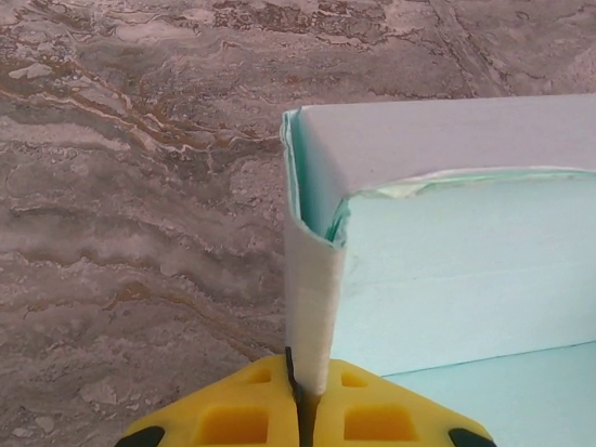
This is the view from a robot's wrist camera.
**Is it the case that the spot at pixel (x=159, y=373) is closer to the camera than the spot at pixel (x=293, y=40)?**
yep

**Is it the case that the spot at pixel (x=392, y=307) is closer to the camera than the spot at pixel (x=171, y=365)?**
yep

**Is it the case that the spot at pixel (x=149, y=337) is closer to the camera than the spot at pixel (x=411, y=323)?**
nope

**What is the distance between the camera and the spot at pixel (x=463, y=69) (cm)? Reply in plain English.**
Looks like 27.9cm.

